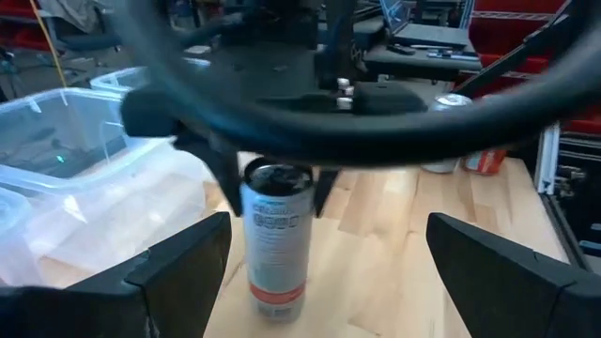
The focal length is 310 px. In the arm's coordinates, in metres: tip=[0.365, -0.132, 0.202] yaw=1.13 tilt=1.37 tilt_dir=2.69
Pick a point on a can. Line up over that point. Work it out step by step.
Can: pixel (278, 187)
Where the gripper would land: below the picture
Offset right in the picture ≈ -0.025 m
Offset up in the picture ≈ 0.099 m
Picture right, in the arm's axes = (cos(yaw), sin(yaw)) = (cos(1.13), sin(1.13)) = (0.427, 0.904)
Picture up, in the arm's axes = (-sin(yaw), cos(yaw)) = (-0.904, 0.427)
Move = offset right × picture right + offset up × picture up = -0.025 × (0.427, 0.904) + 0.099 × (-0.904, 0.427) = (-0.100, 0.020) m
Goal = tip + move = (0.365, -0.132) + (-0.100, 0.020) = (0.265, -0.112) m
Length of the move = √((-0.100)² + 0.020²) = 0.102 m
Lined up before the move (within 0.02 m)? 0.102 ≥ 0.02, so no
